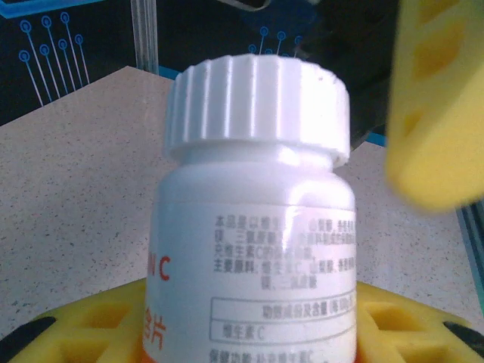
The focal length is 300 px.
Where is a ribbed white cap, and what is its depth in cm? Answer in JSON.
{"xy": [262, 98], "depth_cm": 5.0}
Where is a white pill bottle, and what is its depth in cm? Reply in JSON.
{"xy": [251, 283], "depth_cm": 4.5}
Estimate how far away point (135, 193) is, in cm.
39.3
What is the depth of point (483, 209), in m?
0.469
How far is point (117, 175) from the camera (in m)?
0.412
